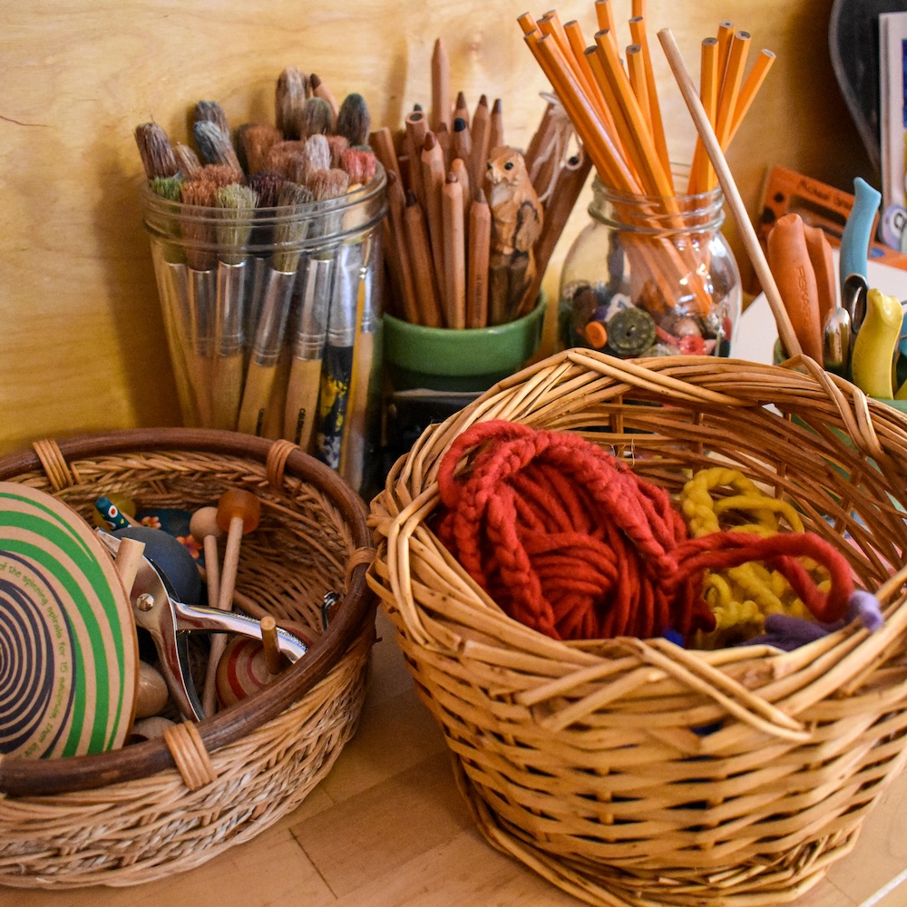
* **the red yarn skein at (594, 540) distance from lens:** 50.6 centimetres.
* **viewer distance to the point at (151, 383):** 70.0 centimetres.
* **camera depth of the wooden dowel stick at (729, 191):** 62.4 centimetres.
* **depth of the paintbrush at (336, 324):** 63.0 centimetres.
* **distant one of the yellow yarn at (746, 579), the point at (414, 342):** The point at (414, 342).
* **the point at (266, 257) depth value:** 60.7 centimetres.
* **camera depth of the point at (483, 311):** 68.4 centimetres.
